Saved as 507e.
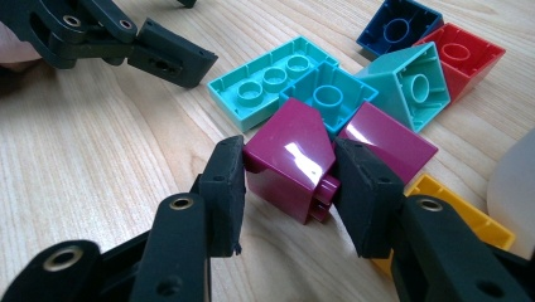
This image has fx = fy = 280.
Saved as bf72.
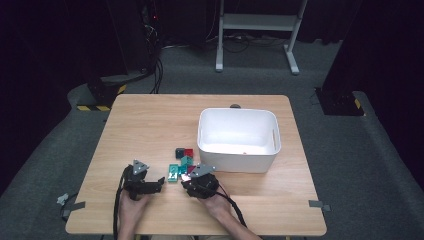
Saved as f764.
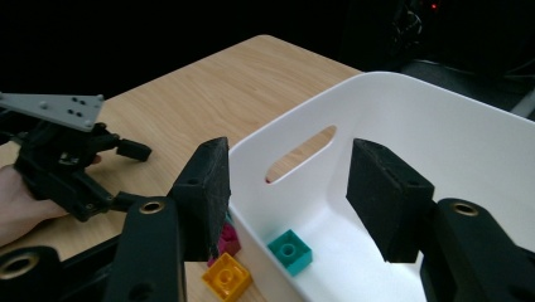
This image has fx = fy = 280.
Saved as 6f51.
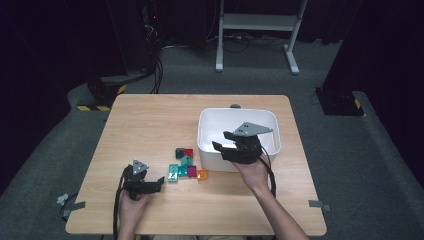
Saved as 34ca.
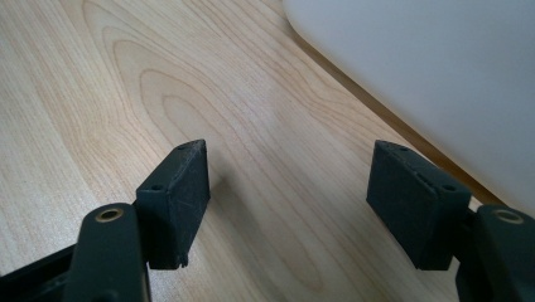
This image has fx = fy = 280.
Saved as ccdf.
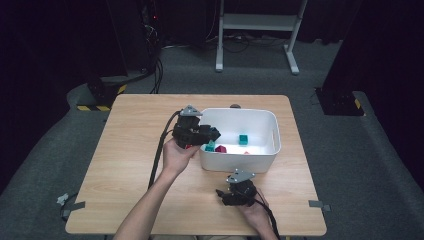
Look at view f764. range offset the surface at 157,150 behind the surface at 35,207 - 11.9 centimeters
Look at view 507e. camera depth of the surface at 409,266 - 6.3 centimeters
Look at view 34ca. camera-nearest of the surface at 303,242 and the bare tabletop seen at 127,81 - the surface at 303,242
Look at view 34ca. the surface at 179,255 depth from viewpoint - 6.3 centimeters
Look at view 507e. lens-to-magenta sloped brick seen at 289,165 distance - 8.5 centimeters
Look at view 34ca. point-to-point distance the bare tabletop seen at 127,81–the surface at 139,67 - 1.0 centimeters
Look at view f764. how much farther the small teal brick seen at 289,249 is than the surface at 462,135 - 4.5 centimeters
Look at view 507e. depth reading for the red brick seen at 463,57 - 13.6 centimeters
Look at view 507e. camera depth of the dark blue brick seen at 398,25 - 15.2 centimeters
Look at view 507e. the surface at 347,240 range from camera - 10.8 centimeters
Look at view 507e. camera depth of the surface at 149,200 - 12.1 centimeters
